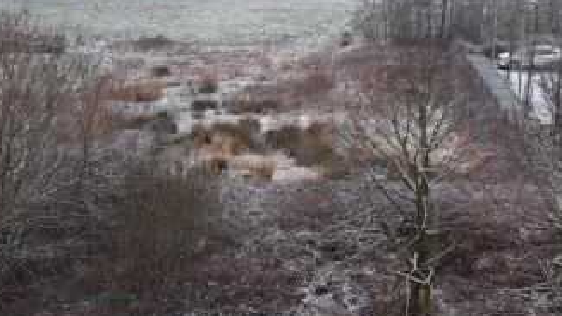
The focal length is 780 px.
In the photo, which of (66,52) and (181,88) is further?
(181,88)

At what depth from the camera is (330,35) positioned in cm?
4376

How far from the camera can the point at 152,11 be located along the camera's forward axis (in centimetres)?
5383

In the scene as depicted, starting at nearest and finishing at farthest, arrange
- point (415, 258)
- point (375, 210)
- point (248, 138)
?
point (415, 258) → point (375, 210) → point (248, 138)

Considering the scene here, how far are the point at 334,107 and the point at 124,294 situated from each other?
1402cm

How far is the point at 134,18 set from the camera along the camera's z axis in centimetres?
5025

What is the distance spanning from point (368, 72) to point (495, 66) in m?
5.64

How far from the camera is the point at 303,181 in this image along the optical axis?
61.8ft

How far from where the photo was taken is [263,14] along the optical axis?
52341 mm

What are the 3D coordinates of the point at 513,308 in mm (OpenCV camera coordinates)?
(3575, 2306, 12661)

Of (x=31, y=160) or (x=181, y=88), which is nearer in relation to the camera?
(x=31, y=160)

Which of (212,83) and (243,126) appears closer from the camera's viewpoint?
(243,126)

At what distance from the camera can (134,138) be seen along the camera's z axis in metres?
16.9

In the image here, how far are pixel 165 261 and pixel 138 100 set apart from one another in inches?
553

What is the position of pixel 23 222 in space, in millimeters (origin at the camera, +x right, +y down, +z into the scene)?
(-4291, 1074, 12920)

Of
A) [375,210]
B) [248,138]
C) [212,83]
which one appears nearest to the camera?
[375,210]

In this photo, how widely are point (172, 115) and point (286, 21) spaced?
84.2 feet

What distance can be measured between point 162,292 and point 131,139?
4.81 metres

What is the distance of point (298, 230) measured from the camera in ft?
51.4

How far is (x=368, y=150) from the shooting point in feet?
51.2

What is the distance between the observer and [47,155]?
13.6 meters

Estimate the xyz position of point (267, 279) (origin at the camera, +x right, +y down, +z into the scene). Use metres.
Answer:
(-0.24, 2.01, 13.34)

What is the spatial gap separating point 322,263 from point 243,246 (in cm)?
153
